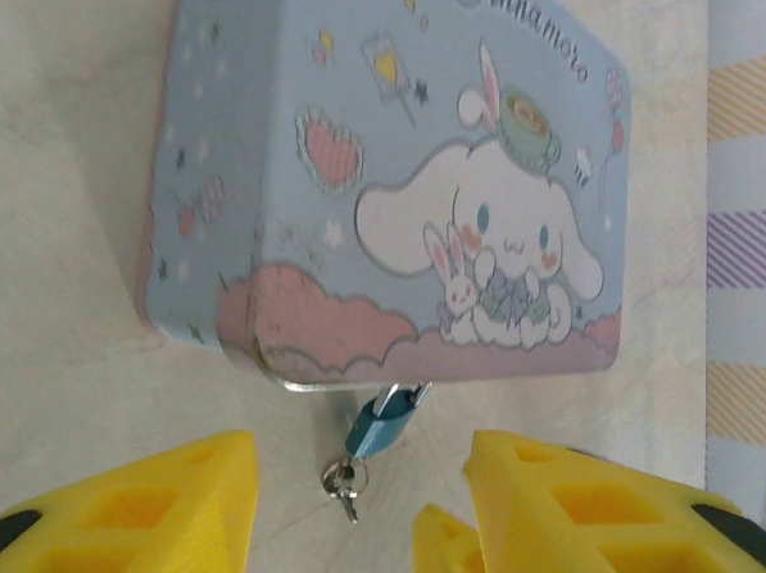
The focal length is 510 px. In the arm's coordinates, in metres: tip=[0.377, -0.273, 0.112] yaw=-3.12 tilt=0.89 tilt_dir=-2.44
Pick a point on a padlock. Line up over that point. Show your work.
Padlock: at (384, 422)
Where the gripper would land: (164, 392)
Gap right in the picture ≈ 0.068 m
Gap up in the picture ≈ -0.015 m
Picture right, in the arm's axes = (cos(yaw), sin(yaw)) = (cos(-3.12), sin(-3.12)) = (-1.000, -0.022)
Picture up, in the arm's axes = (-sin(yaw), cos(yaw)) = (0.022, -1.000)
Move = gap right × picture right + gap up × picture up = 0.068 × (-1.000, -0.022) + (-0.015) × (0.022, -1.000) = (-0.068, 0.014) m
New position = tip + move = (0.377, -0.273) + (-0.068, 0.014) = (0.309, -0.259) m
Length of the move = √((-0.068)² + 0.014²) = 0.069 m
Lined up before moving (within 0.02 m)? 0.069 ≥ 0.02, so no
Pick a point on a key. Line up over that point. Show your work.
Key: at (341, 483)
Where the gripper would land: (164, 392)
Gap right in the picture ≈ 0.074 m
Gap up in the picture ≈ -0.047 m
Picture right, in the arm's axes = (cos(yaw), sin(yaw)) = (cos(-3.12), sin(-3.12)) = (-1.000, -0.022)
Picture up, in the arm's axes = (-sin(yaw), cos(yaw)) = (0.022, -1.000)
Move = gap right × picture right + gap up × picture up = 0.074 × (-1.000, -0.022) + (-0.047) × (0.022, -1.000) = (-0.075, 0.045) m
New position = tip + move = (0.377, -0.273) + (-0.075, 0.045) = (0.302, -0.228) m
Length of the move = √((-0.075)² + 0.045²) = 0.087 m
Lined up before moving (within 0.02 m)? 0.087 ≥ 0.02, so no
